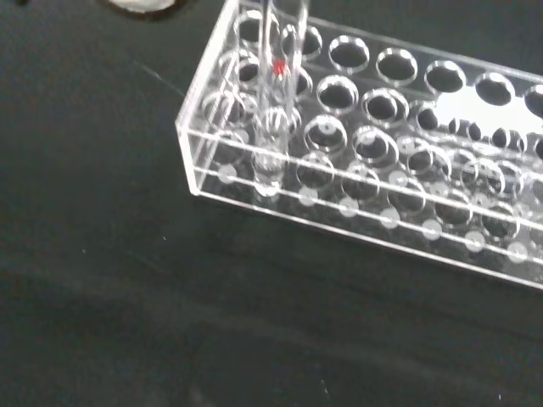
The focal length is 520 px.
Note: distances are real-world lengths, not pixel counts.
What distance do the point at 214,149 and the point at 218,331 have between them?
102mm

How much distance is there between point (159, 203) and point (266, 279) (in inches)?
2.92

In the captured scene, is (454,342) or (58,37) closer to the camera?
(454,342)

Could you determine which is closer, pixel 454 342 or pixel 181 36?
pixel 454 342

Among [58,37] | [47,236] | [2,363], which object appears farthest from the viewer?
[58,37]

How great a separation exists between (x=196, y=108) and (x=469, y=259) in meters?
0.170

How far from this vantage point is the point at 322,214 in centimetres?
29.4

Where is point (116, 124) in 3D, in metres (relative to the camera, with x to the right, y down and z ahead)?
(-0.093, -0.048, 0.310)

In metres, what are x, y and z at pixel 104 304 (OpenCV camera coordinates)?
(-0.087, 0.052, 0.267)

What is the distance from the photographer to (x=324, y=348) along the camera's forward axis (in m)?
0.266

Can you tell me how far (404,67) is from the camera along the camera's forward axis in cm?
26.8

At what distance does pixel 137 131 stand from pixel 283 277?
123 millimetres

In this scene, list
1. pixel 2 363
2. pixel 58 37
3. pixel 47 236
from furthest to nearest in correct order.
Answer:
1. pixel 58 37
2. pixel 47 236
3. pixel 2 363

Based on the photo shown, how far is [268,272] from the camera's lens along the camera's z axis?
0.918ft

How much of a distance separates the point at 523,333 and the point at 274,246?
0.139 m

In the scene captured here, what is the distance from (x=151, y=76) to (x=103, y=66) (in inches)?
1.21

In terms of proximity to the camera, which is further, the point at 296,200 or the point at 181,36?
the point at 181,36

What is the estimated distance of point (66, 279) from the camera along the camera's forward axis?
0.890 feet

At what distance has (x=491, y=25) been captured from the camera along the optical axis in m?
0.360

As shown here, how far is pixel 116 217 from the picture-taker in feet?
0.940

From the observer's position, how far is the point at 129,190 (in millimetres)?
294

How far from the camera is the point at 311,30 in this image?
10.27 inches

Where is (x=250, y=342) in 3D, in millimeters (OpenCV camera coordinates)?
(-12, 71, 265)
